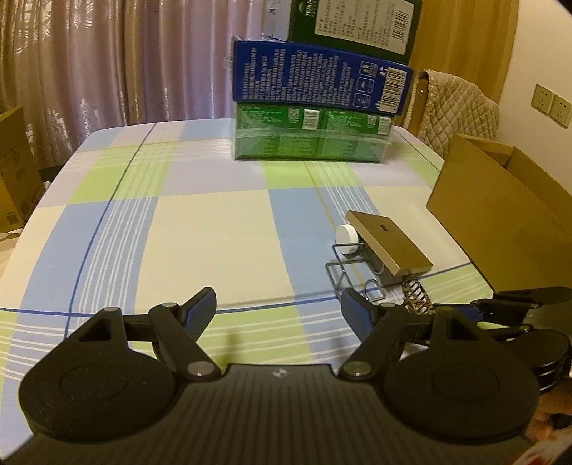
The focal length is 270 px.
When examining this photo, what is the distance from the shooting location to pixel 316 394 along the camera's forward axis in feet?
0.168

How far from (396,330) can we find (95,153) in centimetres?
52.6

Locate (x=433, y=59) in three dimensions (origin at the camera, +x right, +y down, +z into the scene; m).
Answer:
(0.414, -0.451, 0.524)

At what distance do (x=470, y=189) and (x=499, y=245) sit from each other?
0.083 metres

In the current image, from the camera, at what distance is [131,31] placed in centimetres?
81.7

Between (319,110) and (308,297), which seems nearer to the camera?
(308,297)

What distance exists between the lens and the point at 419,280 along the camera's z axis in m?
0.264

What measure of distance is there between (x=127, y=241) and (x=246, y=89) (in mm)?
249

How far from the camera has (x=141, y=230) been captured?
27.6 cm

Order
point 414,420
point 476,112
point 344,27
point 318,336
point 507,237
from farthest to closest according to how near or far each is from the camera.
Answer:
1. point 476,112
2. point 344,27
3. point 507,237
4. point 318,336
5. point 414,420

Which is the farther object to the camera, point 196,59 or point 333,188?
point 196,59

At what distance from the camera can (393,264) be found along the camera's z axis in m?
0.228

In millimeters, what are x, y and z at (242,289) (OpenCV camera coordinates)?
(-34, 57, 238)

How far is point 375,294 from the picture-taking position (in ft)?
0.811

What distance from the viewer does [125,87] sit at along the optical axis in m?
1.030

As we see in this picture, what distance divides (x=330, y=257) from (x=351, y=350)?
0.106m

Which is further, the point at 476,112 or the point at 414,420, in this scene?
the point at 476,112

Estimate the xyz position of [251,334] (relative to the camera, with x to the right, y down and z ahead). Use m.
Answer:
(-0.024, 0.088, 0.206)

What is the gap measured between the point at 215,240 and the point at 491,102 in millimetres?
920

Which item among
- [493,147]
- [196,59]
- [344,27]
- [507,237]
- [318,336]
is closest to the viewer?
[318,336]

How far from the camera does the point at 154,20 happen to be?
84.9 centimetres

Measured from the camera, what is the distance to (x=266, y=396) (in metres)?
0.051

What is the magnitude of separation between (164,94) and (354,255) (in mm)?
1268
